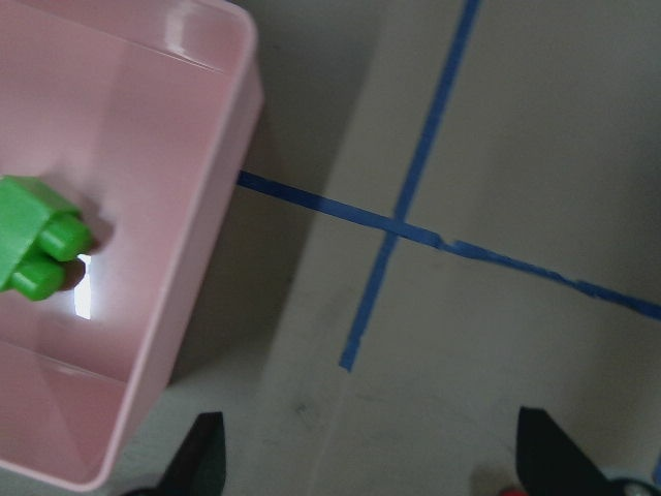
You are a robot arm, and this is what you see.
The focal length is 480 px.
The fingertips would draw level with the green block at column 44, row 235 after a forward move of 14.0 centimetres.
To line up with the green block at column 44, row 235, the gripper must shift left.
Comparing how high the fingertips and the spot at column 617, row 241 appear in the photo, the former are lower.
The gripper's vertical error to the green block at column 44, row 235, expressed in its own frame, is 5.0 centimetres up.
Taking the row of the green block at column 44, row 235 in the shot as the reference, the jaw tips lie below it.
